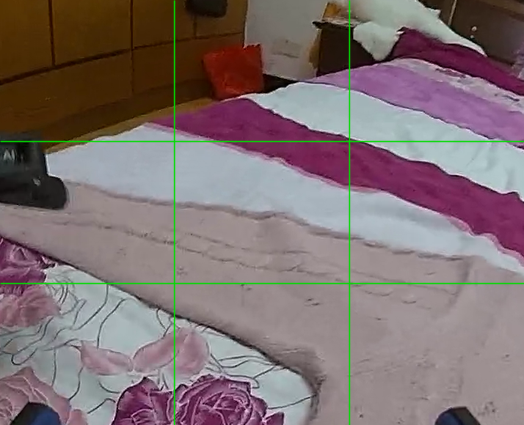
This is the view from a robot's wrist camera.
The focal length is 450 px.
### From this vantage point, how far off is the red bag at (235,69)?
2.36 metres

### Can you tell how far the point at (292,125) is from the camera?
0.68 metres

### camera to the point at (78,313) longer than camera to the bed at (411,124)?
no

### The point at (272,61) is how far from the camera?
2.48 metres

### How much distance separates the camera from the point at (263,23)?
2.42 metres

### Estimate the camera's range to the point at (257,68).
2.44 metres

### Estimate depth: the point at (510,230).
0.45 metres

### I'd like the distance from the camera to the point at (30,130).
1.61 metres

